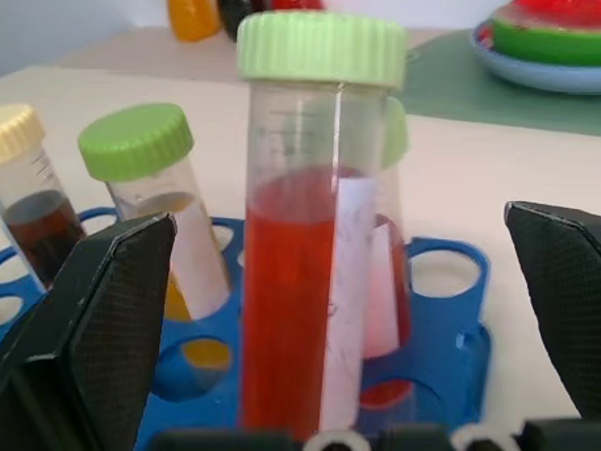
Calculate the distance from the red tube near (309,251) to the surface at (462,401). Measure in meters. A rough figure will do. 0.07
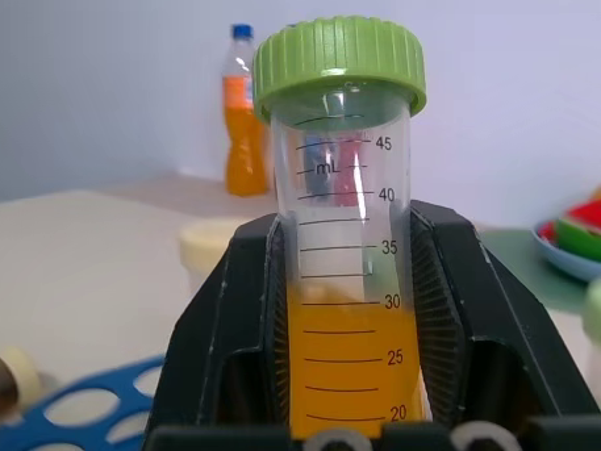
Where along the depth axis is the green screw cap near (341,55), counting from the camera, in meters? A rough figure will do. 0.08
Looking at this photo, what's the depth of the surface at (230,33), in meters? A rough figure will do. 0.73
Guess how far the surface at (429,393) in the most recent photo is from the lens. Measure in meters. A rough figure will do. 0.08
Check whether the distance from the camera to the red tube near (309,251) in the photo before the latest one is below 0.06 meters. no
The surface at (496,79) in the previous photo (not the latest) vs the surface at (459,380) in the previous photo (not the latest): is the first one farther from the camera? yes
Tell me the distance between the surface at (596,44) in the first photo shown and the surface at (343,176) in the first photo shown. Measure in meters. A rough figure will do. 0.32
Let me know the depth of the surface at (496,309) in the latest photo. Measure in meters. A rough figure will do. 0.07
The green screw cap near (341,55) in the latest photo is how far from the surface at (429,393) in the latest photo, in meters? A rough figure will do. 0.06
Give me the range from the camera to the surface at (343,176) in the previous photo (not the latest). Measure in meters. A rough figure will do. 0.10
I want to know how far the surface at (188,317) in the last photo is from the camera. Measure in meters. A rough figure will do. 0.07
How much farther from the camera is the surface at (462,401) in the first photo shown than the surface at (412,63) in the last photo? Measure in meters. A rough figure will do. 0.06
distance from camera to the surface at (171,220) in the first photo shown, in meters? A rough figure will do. 0.11
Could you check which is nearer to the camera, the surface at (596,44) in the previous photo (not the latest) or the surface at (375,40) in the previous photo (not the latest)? surface at (375,40) in the previous photo (not the latest)
